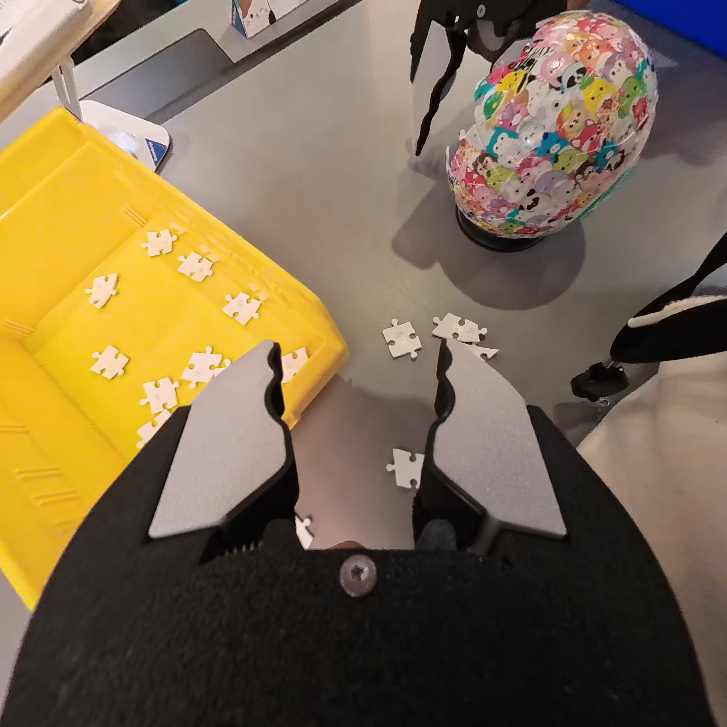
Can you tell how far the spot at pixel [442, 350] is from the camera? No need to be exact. about 12 cm
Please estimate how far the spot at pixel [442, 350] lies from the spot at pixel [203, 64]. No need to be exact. about 52 cm
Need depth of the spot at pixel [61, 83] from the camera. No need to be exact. about 30 cm
